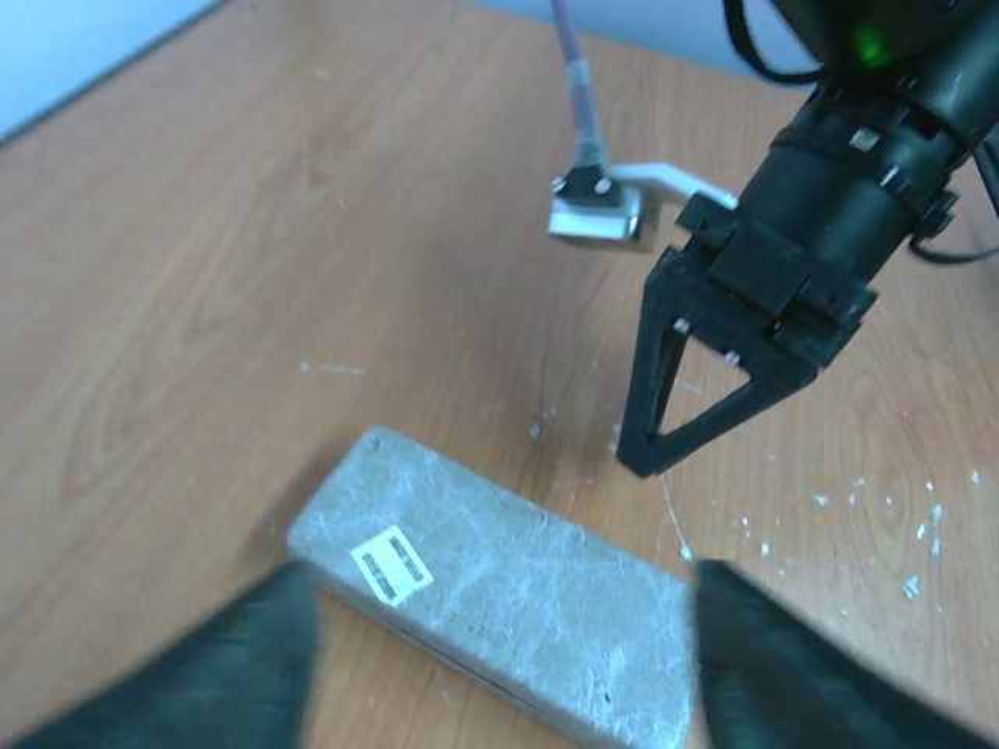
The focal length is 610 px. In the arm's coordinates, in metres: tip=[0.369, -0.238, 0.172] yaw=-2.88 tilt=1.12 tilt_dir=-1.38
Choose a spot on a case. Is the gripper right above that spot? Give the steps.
Case: at (515, 599)
Going straight down, the gripper lands: below the image
Offset right in the image ≈ 0.021 m
Offset up in the image ≈ 0.045 m
Image right, in the arm's axes = (cos(yaw), sin(yaw)) = (cos(-2.88), sin(-2.88)) = (-0.966, -0.259)
Image up, in the arm's axes = (-sin(yaw), cos(yaw)) = (0.259, -0.966)
Move = offset right × image right + offset up × image up = 0.021 × (-0.966, -0.259) + 0.045 × (0.259, -0.966) = (-0.009, -0.049) m
Goal = tip + move = (0.369, -0.238) + (-0.009, -0.049) = (0.360, -0.287) m
Distance to move = √((-0.009)² + (-0.049)²) = 0.050 m
Lined up (within 0.02 m)? 0.050 ≥ 0.02, so no
